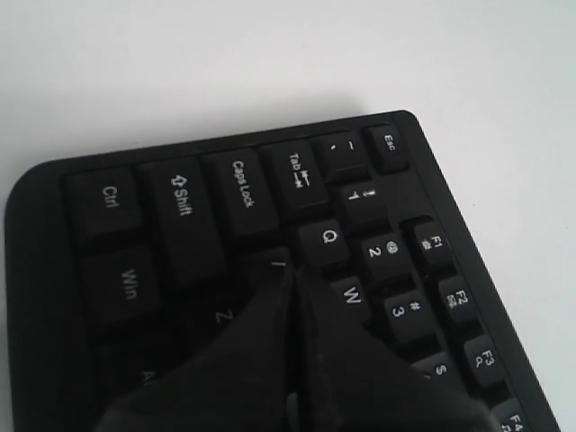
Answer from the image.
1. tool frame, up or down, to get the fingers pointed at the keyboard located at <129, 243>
up
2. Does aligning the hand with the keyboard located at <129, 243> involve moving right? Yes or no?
No
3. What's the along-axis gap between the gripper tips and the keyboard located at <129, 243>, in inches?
0.3
